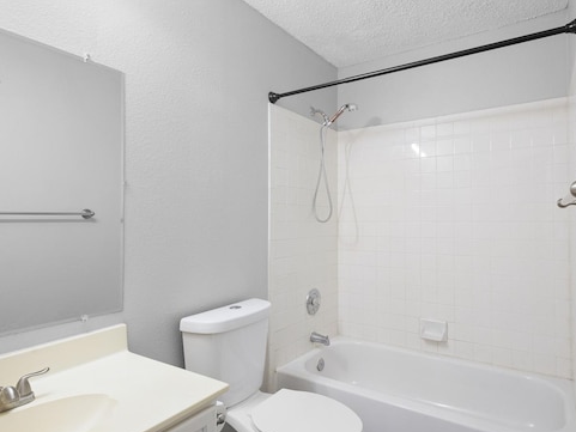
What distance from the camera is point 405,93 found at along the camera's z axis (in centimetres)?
233

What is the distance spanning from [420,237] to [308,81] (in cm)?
130

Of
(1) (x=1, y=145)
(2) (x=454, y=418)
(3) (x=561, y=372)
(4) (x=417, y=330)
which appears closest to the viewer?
(1) (x=1, y=145)

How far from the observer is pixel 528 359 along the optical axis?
1.85 metres

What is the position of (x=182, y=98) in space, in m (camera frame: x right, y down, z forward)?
(-0.46, -0.52, 1.60)

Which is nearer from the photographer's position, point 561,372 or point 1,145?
point 1,145

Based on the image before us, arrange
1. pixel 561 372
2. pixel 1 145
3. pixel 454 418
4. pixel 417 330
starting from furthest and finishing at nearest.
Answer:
1. pixel 417 330
2. pixel 561 372
3. pixel 454 418
4. pixel 1 145

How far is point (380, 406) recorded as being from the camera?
163 centimetres

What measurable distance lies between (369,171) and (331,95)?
0.65 metres

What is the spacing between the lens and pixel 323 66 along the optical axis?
8.23ft

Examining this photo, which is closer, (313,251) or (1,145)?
(1,145)

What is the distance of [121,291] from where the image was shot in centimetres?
137

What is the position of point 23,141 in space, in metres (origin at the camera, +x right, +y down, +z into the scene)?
(-0.80, -0.23, 1.15)

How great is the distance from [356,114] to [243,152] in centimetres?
110

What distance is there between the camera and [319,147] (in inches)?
95.8

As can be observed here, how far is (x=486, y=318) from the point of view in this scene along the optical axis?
1.99 m

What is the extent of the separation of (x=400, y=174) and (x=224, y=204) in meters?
1.26

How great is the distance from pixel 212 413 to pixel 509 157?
2007mm

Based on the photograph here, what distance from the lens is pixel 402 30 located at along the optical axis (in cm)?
207

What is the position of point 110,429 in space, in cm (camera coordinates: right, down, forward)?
(-40, 49, 84)

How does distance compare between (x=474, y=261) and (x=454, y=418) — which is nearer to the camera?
(x=454, y=418)

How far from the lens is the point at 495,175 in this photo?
198 cm

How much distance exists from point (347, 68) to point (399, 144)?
2.48ft
